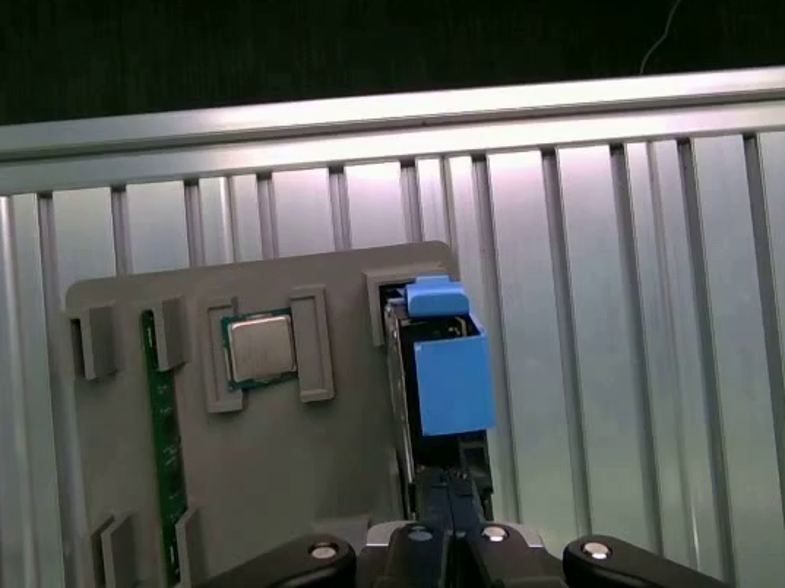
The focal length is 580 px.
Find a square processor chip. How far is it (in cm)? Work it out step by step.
Pixel: (259, 347)
Opposite edges: (257, 315), (264, 380)
Span in the image = √((264 − 257)² + (380 − 315)²) = 65 px
True span ≈ 3.4 cm
Distance from the camera = focal length × true span ÷ span in the image = 580 × 3.4 ÷ 65 = 30.3 cm
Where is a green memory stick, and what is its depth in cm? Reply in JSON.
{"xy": [160, 442], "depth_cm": 28.2}
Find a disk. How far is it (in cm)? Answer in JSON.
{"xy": [445, 376], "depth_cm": 15.8}
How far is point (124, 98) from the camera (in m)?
1.05
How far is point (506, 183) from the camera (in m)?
0.32
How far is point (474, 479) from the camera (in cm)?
16.1
